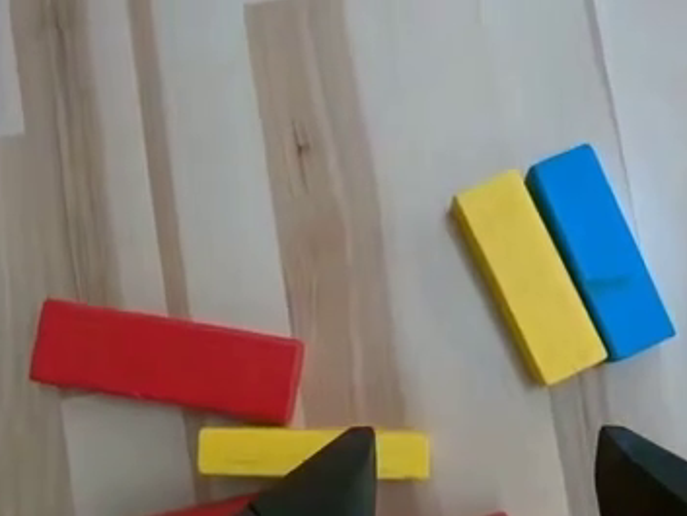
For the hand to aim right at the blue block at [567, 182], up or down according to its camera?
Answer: Up.
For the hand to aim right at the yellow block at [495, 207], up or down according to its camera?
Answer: Up.
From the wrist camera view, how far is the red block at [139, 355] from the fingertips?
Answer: Looks like 6.0 inches.
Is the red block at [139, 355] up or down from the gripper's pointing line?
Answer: Go down.
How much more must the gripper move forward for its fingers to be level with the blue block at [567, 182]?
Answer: About 5.2 inches along the axis.
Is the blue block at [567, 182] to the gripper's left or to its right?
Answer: Pretty sure it's right.
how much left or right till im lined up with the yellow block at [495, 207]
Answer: Something like 0.6 inches to the right.
